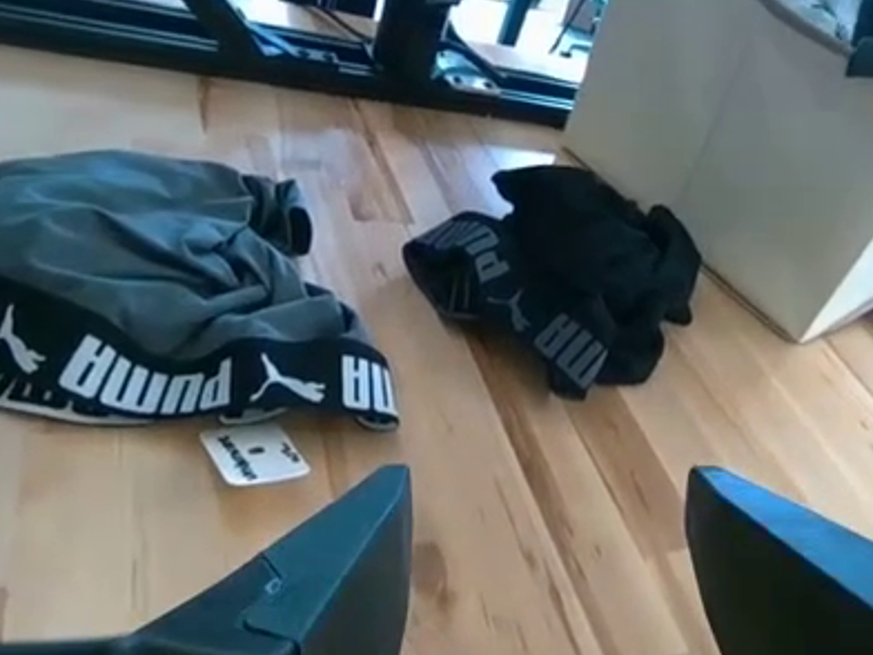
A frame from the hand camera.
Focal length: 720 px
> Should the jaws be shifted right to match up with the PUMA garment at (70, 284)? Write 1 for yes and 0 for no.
0
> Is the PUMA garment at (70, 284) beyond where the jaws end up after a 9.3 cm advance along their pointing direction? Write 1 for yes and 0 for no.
1
